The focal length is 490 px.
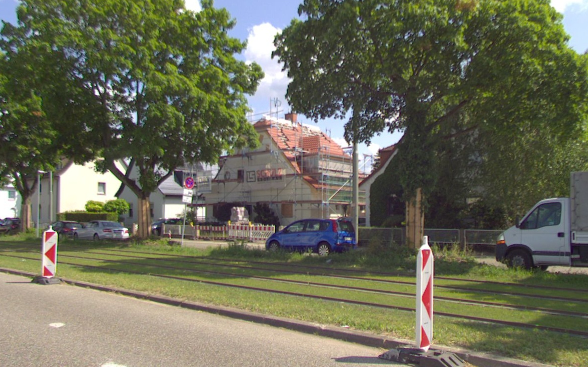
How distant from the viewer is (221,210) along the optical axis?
40.4 metres

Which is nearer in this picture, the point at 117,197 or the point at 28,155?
the point at 28,155

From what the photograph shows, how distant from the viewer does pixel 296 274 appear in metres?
13.6

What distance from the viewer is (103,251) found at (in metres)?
23.8

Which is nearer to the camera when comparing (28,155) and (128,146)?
(128,146)

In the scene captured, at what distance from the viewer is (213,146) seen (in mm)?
33190

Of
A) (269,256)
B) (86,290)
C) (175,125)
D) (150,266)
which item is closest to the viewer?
(86,290)

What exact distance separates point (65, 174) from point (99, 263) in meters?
49.0

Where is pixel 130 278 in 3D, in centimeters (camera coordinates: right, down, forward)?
(-412, 233, 1239)

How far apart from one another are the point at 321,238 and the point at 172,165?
47.9 feet

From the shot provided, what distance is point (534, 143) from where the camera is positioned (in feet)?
65.9

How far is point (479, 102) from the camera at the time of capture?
53.7 feet

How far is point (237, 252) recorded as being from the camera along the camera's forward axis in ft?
64.2

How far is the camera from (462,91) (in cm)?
1497

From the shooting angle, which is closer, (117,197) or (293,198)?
(293,198)

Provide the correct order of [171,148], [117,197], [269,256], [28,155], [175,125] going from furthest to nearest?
[117,197] > [28,155] > [171,148] > [175,125] > [269,256]

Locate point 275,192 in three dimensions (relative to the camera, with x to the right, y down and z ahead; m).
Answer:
(-1.46, 0.69, 39.64)

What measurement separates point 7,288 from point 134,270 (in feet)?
14.6

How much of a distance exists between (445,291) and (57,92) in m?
21.6

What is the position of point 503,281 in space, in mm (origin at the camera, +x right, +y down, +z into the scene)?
(5104, 2319, 11932)

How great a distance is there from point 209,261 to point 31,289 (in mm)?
8151

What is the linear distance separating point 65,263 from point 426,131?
1322 centimetres

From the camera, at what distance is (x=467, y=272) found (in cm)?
1326
